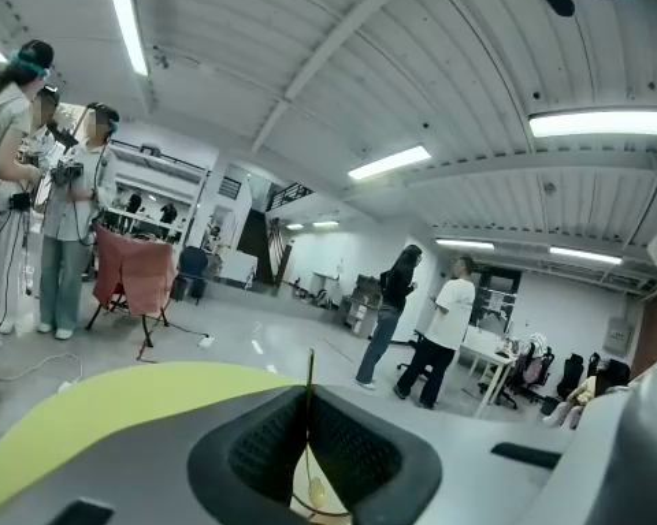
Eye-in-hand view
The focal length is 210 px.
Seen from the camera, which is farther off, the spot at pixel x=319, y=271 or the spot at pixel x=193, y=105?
the spot at pixel x=319, y=271

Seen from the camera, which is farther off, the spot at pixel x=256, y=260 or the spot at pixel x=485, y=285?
the spot at pixel x=485, y=285

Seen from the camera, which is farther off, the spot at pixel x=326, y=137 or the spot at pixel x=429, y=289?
the spot at pixel x=429, y=289

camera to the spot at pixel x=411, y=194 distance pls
12.3 feet

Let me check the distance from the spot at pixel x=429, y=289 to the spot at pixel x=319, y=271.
9.6 feet

